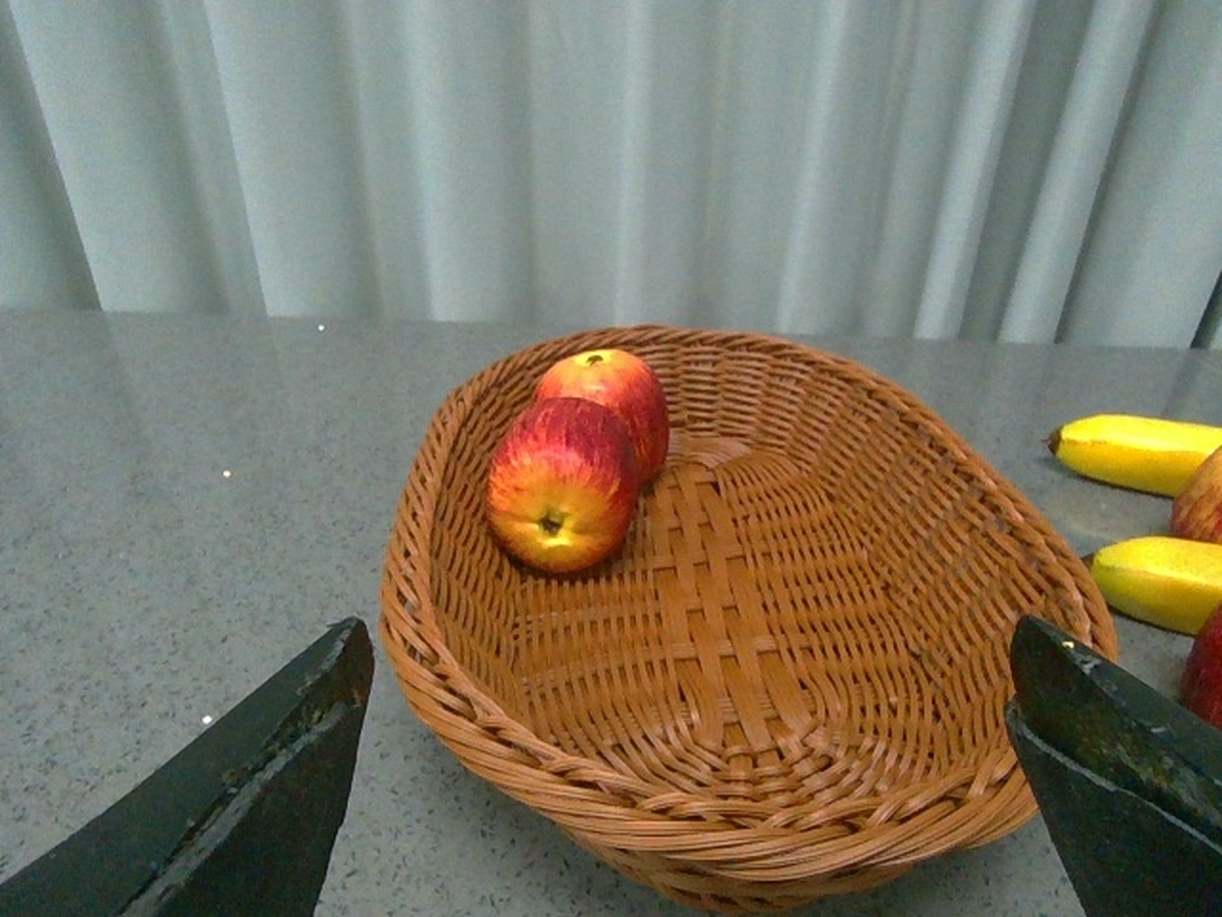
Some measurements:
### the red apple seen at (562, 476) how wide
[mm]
62

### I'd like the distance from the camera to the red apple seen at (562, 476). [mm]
302

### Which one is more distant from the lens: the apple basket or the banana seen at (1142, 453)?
banana

